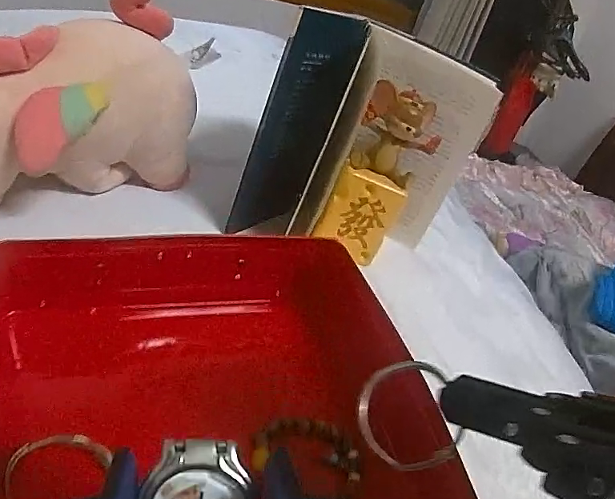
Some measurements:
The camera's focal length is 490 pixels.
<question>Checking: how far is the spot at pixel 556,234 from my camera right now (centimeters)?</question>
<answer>Approx. 177.7 centimeters.</answer>
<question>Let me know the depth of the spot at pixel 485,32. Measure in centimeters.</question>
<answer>Approx. 210.7 centimeters.</answer>
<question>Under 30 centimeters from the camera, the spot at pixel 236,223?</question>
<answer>No.</answer>
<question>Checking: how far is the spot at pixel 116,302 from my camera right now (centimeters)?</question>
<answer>Approx. 32.8 centimeters.</answer>
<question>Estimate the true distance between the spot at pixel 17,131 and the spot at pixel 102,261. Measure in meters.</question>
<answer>Approx. 0.119 meters.</answer>
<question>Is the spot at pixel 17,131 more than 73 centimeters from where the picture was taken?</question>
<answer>No.</answer>
